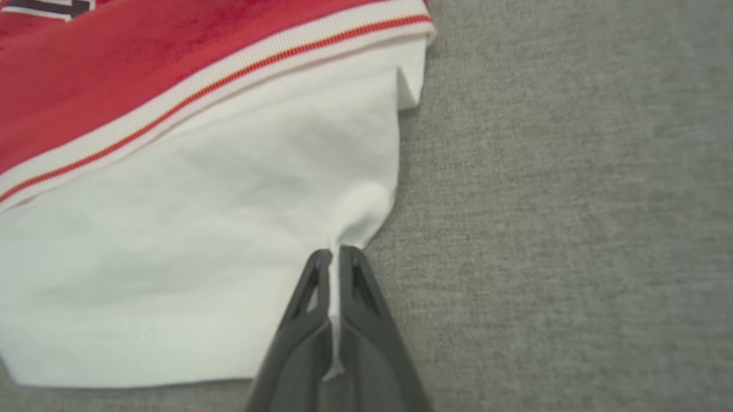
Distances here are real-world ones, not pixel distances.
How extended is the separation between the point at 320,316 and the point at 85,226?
73mm

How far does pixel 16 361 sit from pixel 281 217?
8.1cm

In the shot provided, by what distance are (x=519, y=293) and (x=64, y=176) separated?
0.452 feet

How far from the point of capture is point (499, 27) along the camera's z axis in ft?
0.424

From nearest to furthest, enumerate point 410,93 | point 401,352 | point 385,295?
point 401,352 < point 385,295 < point 410,93

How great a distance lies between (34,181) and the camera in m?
0.116

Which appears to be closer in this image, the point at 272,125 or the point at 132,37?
the point at 272,125

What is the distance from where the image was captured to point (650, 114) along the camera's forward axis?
0.106 meters

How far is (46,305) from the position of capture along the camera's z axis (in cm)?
9.4

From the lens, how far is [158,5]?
13.0cm

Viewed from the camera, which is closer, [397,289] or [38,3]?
[397,289]

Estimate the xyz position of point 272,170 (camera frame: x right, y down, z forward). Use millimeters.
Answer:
(-24, -9, 100)

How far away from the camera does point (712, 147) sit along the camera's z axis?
9.9 cm

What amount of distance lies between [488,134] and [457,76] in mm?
23

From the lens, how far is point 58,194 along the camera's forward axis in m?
0.108

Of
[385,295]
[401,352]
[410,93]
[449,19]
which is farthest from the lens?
[449,19]

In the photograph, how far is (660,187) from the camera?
0.096 meters

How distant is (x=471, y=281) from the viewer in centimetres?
9.3

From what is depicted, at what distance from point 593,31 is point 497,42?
0.026 metres

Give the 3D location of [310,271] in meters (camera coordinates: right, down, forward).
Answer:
(-0.013, 0.015, 0.090)

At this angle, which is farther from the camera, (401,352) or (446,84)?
(446,84)

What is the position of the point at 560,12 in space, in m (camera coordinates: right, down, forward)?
(0.058, -0.058, 0.128)

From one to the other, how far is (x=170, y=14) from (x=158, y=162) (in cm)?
6.2
